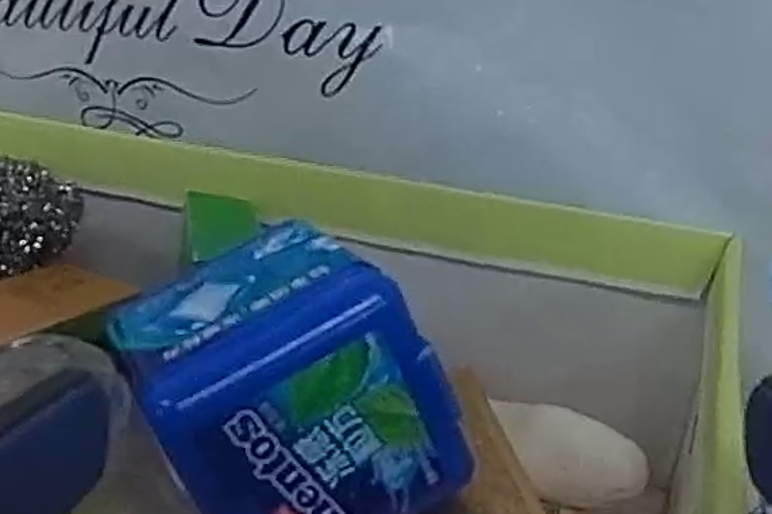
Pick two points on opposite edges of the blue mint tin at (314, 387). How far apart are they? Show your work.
Physical size ≈ 5.3 cm
Endpoints: (173, 467), (418, 330)
Size in pixels = sqrt((418 - 173)^2 + (467 - 330)^2) = 281 px
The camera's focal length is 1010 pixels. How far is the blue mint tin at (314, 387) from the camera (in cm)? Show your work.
Distance = focal length * physical size / size in pixels = 1010 * 5.3 / 281 = 19.0 cm
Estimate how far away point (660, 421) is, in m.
0.267
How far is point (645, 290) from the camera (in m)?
0.263
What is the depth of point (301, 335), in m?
0.183
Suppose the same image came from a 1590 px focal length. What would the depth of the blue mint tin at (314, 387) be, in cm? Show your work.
Distance = focal length * physical size / size in pixels = 1590 * 5.3 / 281 = 30.0 cm
